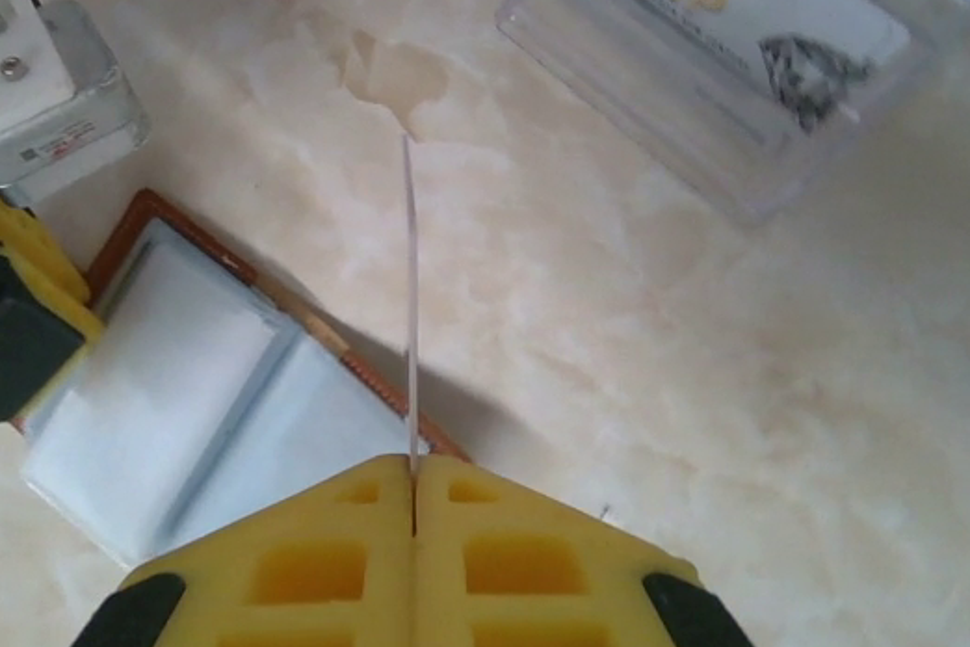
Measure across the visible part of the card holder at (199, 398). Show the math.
Physical span: about 10.0 cm
Edge pixels: (100, 546), (292, 319)
Span in the image = sqrt((292 - 100)^2 + (546 - 319)^2) = 297 px
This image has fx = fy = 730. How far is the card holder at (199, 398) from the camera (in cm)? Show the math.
Depth = focal length * physical span / span in the image = 730 * 10.0 / 297 = 24.6 cm
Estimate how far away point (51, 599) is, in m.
0.27
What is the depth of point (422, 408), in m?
0.24
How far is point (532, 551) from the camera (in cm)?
7.0
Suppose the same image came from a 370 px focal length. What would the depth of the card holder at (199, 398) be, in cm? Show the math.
Depth = focal length * physical span / span in the image = 370 * 10.0 / 297 = 12.5 cm
